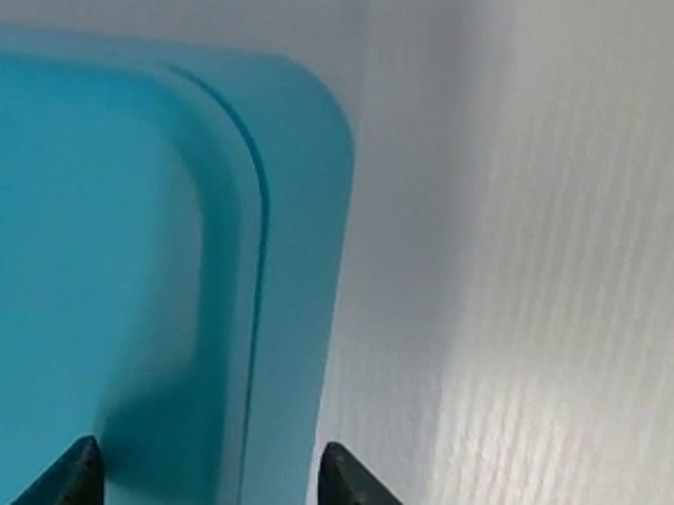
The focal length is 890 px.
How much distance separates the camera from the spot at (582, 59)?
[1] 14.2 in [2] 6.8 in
2
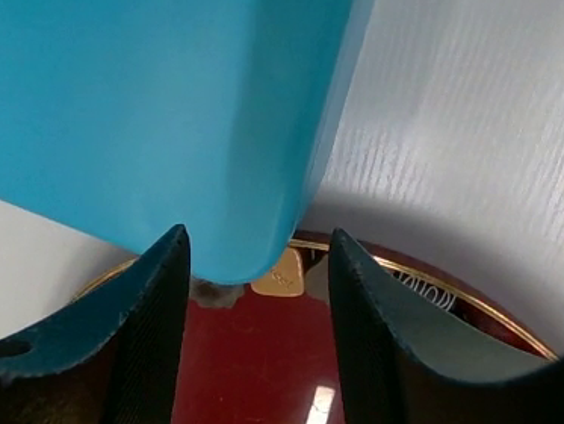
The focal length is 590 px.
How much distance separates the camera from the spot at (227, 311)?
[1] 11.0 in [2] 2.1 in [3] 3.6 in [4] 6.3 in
1
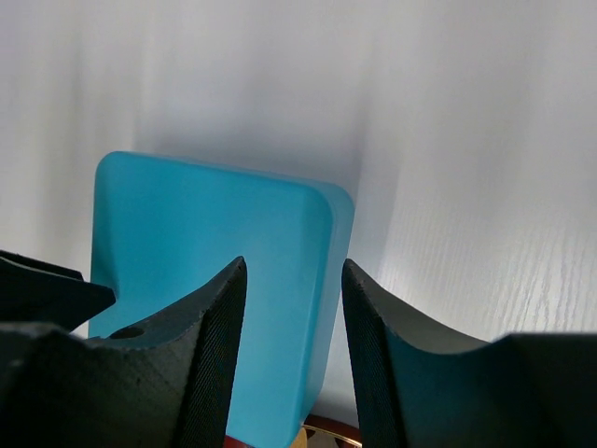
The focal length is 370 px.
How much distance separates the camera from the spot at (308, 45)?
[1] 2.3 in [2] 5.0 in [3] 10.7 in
3
